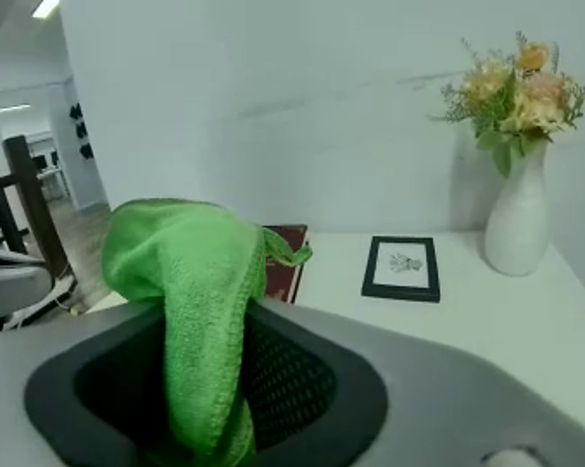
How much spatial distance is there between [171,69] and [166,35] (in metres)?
0.087

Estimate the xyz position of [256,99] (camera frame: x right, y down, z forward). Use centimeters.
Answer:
(-6.2, -26.7, 47.5)

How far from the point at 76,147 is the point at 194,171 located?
408.2cm

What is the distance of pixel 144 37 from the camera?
0.451 m

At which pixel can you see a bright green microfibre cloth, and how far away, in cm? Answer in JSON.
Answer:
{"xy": [180, 271], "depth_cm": 9.2}

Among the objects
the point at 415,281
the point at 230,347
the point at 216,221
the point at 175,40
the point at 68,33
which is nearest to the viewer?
the point at 230,347

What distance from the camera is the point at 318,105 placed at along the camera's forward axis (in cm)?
45.4

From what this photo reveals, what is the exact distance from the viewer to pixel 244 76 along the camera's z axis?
0.457 meters

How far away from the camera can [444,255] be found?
0.447 meters

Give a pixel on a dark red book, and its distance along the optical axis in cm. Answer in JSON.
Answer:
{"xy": [278, 281], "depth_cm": 38.6}

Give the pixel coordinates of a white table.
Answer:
(546, 333)

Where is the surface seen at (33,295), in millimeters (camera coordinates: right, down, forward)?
(-159, 52, 118)

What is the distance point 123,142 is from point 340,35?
25.67 inches

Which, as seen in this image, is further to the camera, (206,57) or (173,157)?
(173,157)

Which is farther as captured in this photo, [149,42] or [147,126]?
[147,126]

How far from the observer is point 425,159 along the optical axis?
1.488ft

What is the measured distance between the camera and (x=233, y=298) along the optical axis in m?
0.096

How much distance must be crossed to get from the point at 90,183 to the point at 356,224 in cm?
451.7

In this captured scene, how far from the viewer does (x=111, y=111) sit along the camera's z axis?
1.932ft

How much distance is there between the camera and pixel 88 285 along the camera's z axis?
184.2cm
